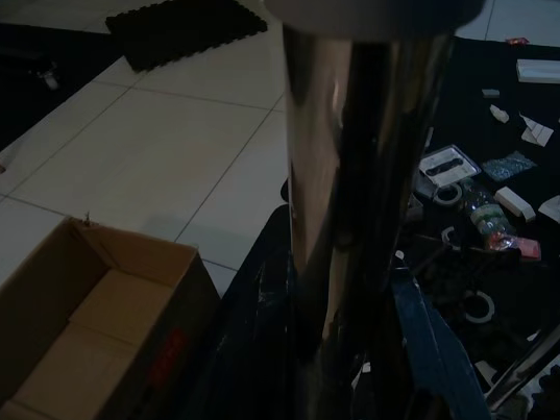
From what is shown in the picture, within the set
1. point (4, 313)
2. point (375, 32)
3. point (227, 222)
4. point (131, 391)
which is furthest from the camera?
point (227, 222)

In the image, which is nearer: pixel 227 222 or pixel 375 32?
pixel 375 32

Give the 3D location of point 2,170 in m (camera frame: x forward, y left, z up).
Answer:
(1.211, 0.787, 0.112)

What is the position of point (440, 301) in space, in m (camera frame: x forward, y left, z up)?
(0.710, -0.281, -0.161)

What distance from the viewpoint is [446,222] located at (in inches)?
34.58

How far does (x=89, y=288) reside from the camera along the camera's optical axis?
2.886ft

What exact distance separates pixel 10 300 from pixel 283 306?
82.3 centimetres

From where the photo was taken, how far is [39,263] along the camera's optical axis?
76.8 cm

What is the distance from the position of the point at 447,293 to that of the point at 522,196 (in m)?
0.357

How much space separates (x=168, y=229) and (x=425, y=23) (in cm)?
97.1

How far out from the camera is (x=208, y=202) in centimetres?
103.0

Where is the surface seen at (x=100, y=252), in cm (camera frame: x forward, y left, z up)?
(86.6, 36.6, -8.8)

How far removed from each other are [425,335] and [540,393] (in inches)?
27.59

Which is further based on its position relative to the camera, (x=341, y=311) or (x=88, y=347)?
(x=88, y=347)

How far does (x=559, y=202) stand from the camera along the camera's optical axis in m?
0.842

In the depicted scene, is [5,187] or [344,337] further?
[5,187]

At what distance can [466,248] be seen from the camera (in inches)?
32.45

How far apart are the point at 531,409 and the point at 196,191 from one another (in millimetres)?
821

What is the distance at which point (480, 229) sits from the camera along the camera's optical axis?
0.821 metres

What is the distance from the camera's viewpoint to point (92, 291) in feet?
2.898

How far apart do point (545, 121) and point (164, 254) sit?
1003 millimetres

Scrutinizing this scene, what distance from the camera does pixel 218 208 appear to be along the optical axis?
3.311ft

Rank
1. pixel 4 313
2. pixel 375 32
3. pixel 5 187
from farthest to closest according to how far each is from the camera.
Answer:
pixel 5 187 > pixel 4 313 > pixel 375 32
